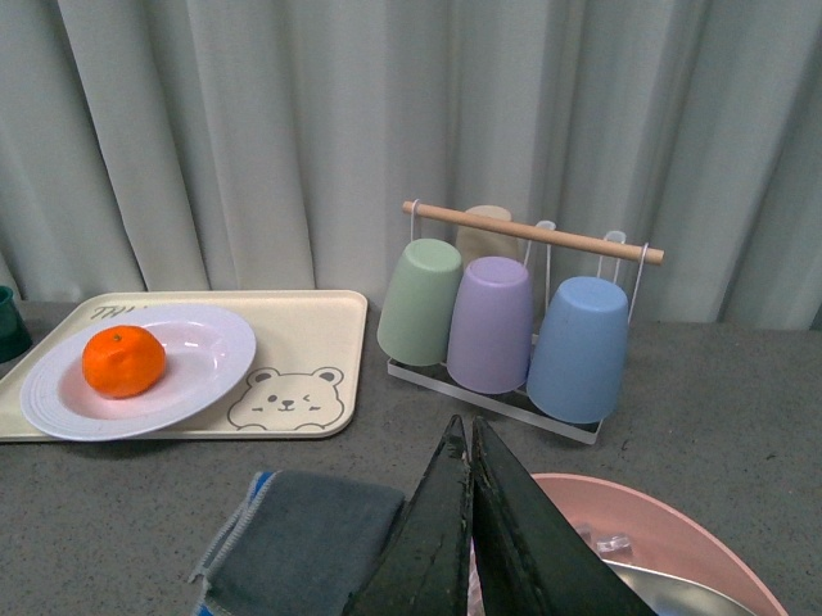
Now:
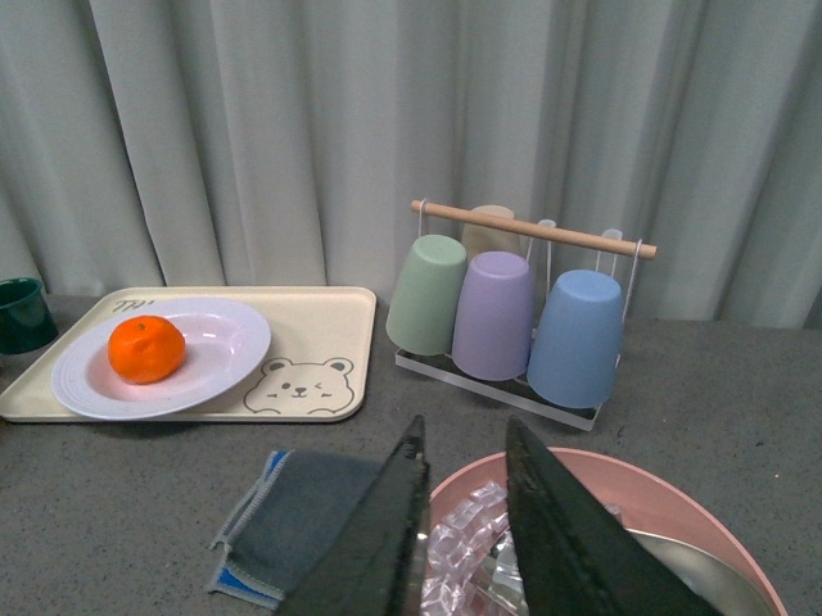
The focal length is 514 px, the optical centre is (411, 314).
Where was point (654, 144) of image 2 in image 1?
[657, 140]
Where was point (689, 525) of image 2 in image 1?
[706, 561]
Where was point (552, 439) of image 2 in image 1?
[552, 453]
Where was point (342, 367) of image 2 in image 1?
[331, 377]
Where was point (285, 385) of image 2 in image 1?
[271, 398]
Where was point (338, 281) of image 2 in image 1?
[327, 284]
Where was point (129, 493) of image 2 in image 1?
[102, 520]
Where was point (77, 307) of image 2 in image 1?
[54, 314]
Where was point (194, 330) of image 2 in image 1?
[175, 339]
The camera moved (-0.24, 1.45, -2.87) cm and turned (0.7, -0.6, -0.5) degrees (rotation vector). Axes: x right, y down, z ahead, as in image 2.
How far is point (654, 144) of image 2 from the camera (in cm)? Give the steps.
Same point in image 1: (657, 140)
Lens distortion: small
Without the rotation = (657, 140) rotated by (-0.7, 0.6, 0.5) degrees = (664, 148)
Disparity in x = 664 − 654 = 10 px
Pixels from centre = 664 − 411 = 253 px
Depth = (focal length × move right − pixels from centre × move ahead) / disparity = (514 × (-0.24) − 253 × (-2.87)) / 10 = (-123.36 − (-726.11)) / 10 = 602.75 / 10 = 60.3 cm
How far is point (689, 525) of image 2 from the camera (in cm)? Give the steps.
Same point in image 1: (706, 561)
Lens distortion: small
Without the rotation = (706, 561) rotated by (-0.7, 0.6, 0.5) degrees = (713, 573)
Disparity in y = 573 − 525 = 48 px
Pixels from centre = 573 − 314 = 259 px
Depth = (focal length × move down − pixels from centre × move ahead) / disparity = (514 × 1.45 − 259 × (-2.87)) / 48 = (745.3 − (-743.33)) / 48 = 1488.63 / 48 = 31.0 cm
